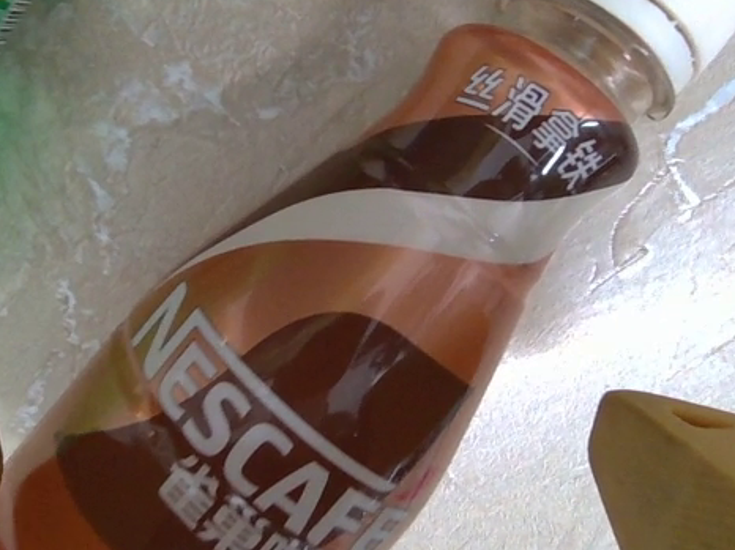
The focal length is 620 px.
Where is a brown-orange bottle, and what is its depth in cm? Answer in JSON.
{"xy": [267, 423], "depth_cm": 8.0}
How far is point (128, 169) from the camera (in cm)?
13.4
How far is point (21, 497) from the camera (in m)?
0.09
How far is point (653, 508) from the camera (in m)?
0.08
